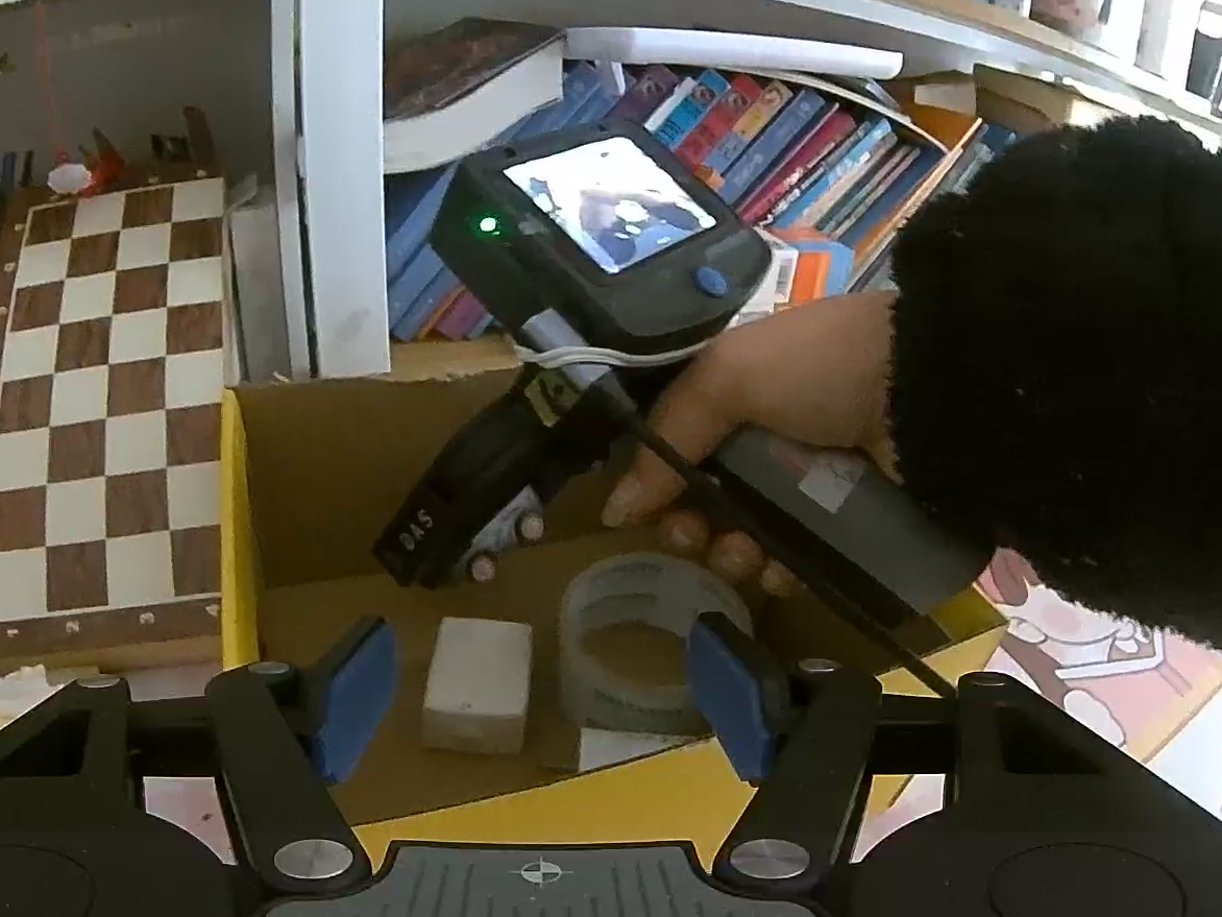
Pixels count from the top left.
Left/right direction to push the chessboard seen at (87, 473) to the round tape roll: right.
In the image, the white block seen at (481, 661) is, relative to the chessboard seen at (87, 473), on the right.
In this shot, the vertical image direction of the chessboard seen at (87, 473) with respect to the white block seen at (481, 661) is up.
